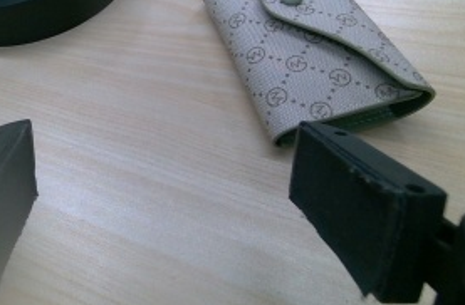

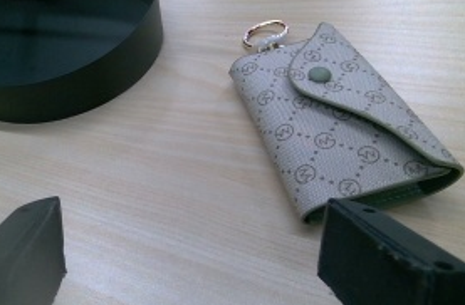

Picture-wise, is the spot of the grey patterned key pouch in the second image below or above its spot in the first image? below
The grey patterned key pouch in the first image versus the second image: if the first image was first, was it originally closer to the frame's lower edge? no
